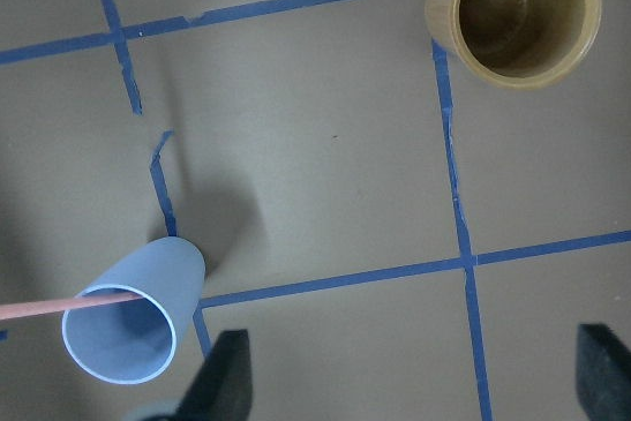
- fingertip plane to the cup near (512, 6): 25.1 cm.
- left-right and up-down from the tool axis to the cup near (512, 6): Right 9.2 cm / up 13.2 cm.
